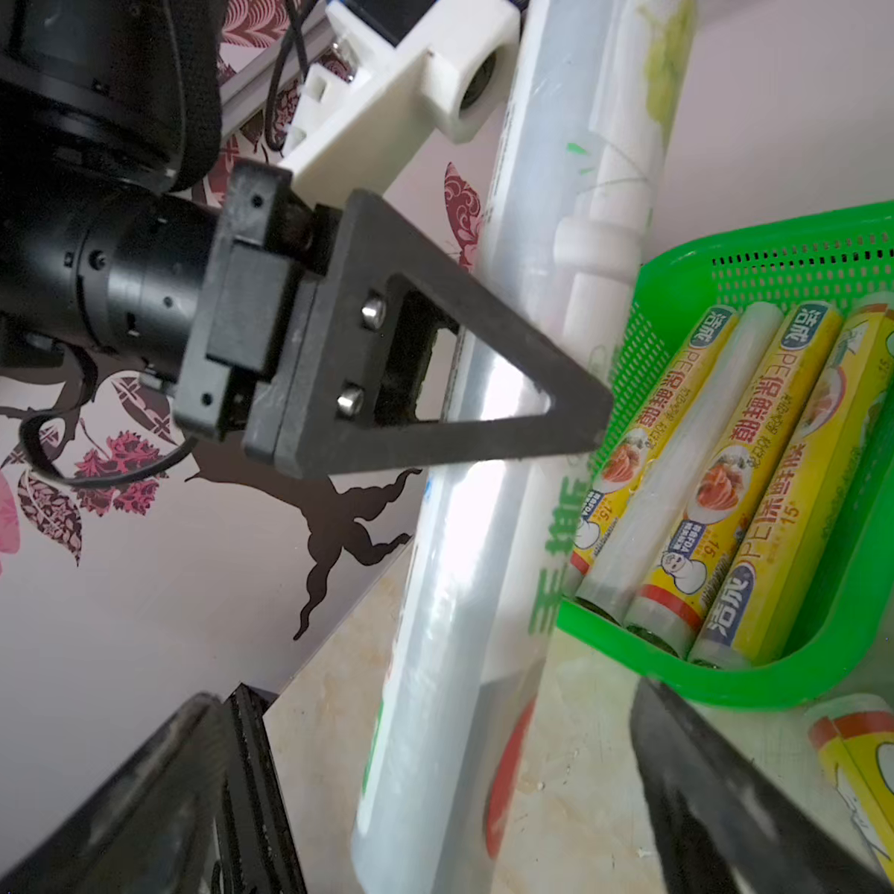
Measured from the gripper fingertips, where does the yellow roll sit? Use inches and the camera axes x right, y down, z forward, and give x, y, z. (7.9, 3.9, 4.8)
